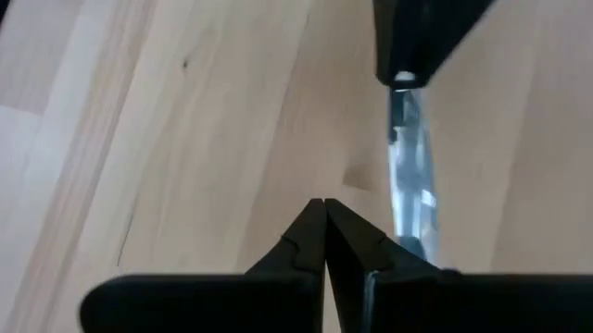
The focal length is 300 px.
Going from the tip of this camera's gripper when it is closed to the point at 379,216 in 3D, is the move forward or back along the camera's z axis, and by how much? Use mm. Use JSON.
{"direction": "forward", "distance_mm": 64}

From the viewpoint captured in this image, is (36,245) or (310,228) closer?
(310,228)

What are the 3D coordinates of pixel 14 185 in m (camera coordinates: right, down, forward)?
(-0.167, 0.011, 0.178)

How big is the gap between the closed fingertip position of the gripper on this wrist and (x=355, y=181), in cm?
7.1

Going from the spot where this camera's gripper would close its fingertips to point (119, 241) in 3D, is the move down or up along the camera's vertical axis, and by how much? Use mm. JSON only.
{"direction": "down", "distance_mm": 25}

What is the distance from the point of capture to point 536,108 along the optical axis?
0.587ft

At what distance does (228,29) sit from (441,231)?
0.576 feet

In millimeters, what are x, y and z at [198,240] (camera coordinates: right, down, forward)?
(-56, 43, 174)

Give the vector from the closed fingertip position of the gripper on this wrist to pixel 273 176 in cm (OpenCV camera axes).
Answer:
(-2.4, -1.3, 6.8)

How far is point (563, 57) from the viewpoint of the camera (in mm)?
182

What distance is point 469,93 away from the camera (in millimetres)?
180

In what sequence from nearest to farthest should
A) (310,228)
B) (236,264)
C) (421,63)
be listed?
(310,228)
(421,63)
(236,264)

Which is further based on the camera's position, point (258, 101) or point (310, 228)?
point (258, 101)

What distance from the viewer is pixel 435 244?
17.0cm

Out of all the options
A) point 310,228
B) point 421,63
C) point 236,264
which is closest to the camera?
point 310,228

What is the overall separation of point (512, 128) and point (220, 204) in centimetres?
17.8

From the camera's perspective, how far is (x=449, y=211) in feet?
0.569

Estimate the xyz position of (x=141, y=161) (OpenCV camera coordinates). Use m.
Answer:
(-0.092, -0.003, 0.179)

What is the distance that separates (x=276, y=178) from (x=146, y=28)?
0.124 metres

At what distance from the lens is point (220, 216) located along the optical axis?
175 mm

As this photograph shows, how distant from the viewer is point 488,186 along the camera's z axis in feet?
0.573

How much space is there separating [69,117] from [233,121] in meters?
0.101

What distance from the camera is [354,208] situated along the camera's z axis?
17.4 centimetres

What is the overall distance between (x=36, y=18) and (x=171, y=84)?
0.097 meters

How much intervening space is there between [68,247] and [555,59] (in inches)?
12.21

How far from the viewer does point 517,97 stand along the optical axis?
180mm

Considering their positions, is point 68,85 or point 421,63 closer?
point 421,63
